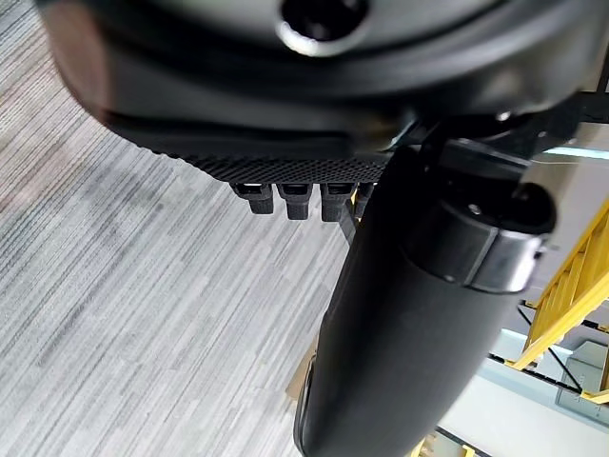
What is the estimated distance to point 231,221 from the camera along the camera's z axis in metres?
0.88

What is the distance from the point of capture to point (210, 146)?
61mm

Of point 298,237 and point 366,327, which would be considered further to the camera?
point 298,237

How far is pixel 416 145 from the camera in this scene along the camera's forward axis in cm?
6.2

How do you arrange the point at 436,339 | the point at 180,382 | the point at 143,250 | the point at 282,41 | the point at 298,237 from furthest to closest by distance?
1. the point at 298,237
2. the point at 180,382
3. the point at 143,250
4. the point at 436,339
5. the point at 282,41

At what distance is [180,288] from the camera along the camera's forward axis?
0.81 meters

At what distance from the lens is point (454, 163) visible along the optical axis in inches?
2.30

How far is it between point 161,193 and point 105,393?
51.5 cm

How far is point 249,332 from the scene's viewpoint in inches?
44.67

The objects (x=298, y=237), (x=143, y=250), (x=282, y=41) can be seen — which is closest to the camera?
(x=282, y=41)

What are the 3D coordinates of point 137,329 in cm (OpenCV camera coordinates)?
(-46.0, 22.7, 73.9)

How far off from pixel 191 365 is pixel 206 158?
1016 mm

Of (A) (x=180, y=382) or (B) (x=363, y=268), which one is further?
(A) (x=180, y=382)

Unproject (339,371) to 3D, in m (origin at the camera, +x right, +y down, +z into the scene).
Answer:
(0.006, 0.035, 0.077)

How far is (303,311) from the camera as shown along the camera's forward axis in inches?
57.10

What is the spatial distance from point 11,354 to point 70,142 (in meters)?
0.42

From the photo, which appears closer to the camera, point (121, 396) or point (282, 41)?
point (282, 41)

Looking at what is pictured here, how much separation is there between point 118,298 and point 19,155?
0.34 metres

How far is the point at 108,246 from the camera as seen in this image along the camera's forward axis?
631 mm

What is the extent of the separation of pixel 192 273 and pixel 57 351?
0.32 metres

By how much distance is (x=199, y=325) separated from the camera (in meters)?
0.90

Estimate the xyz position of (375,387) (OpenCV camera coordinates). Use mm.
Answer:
(14, 36, 72)

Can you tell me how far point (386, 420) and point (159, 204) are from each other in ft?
2.45
